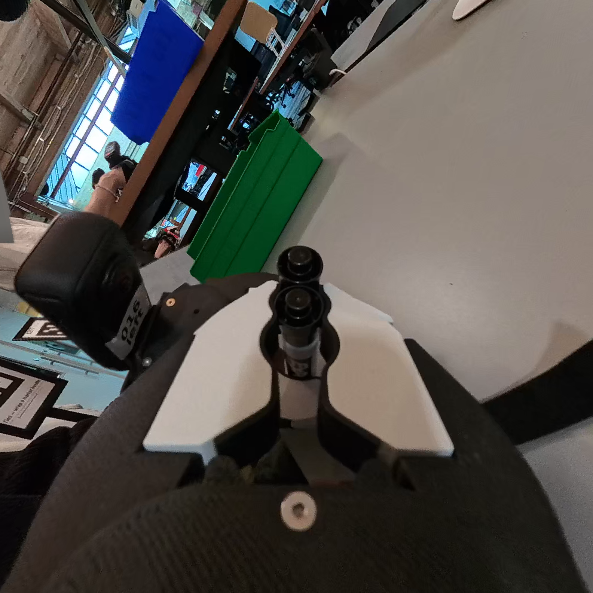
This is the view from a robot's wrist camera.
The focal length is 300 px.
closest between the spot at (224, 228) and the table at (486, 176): The table at (486, 176)
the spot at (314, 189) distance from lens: 47.8 centimetres
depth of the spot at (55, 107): 496.3 centimetres
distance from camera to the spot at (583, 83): 18.0 centimetres
